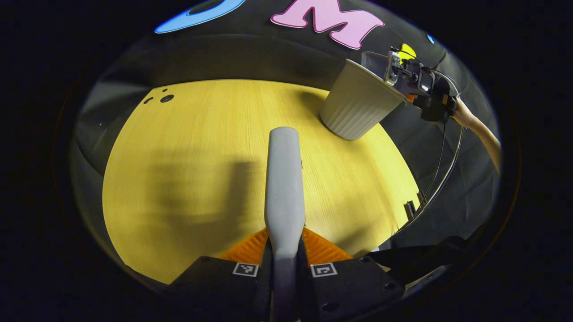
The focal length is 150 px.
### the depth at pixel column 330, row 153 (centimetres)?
37.3 centimetres

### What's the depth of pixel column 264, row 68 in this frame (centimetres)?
42.1 centimetres

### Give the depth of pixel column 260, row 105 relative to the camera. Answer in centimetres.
38.3 centimetres

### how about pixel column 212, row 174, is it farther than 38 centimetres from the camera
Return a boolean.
False

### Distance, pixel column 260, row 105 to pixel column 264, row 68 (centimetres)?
21.5 centimetres

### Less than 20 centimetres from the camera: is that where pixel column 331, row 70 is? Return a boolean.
False

